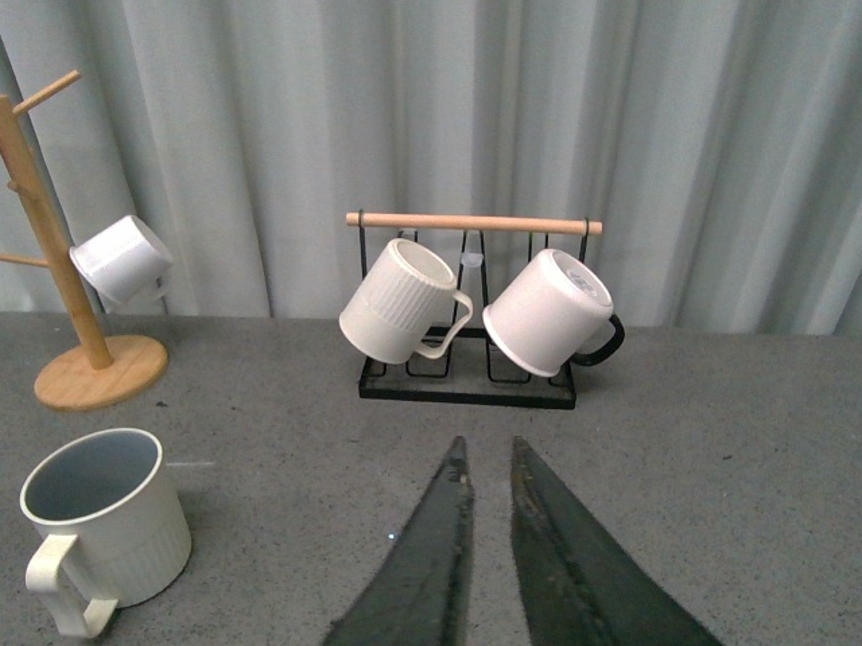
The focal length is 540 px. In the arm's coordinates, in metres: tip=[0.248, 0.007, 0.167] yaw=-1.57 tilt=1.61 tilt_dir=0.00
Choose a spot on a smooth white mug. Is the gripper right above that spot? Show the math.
Smooth white mug: at (551, 314)
Where the gripper would land: below the image
Offset right in the image ≈ 0.090 m
Offset up in the image ≈ 0.339 m
Image right, in the arm's axes = (cos(yaw), sin(yaw)) = (cos(-1.57), sin(-1.57)) = (0.001, -1.000)
Image up, in the arm's axes = (-sin(yaw), cos(yaw)) = (1.000, 0.001)
Move = offset right · image right + offset up · image up = 0.090 · (0.001, -1.000) + 0.339 · (1.000, 0.001) = (0.339, -0.090) m
Goal = tip + move = (0.248, 0.007) + (0.339, -0.090) = (0.587, -0.083) m
Distance to move = √(0.339² + (-0.090)²) = 0.351 m
Lined up (within 0.02 m)? 0.351 ≥ 0.02, so no
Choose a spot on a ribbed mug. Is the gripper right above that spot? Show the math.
Ribbed mug: at (402, 300)
Where the gripper would land: below the image
Offset right in the image ≈ -0.040 m
Offset up in the image ≈ 0.360 m
Image right, in the arm's axes = (cos(yaw), sin(yaw)) = (cos(-1.57), sin(-1.57)) = (0.001, -1.000)
Image up, in the arm's axes = (-sin(yaw), cos(yaw)) = (1.000, 0.001)
Move = offset right · image right + offset up · image up = -0.040 · (0.001, -1.000) + 0.360 · (1.000, 0.001) = (0.360, 0.040) m
Goal = tip + move = (0.248, 0.007) + (0.360, 0.040) = (0.608, 0.047) m
Distance to move = √(0.360² + 0.040²) = 0.362 m
Lined up (within 0.02 m)? 0.362 ≥ 0.02, so no
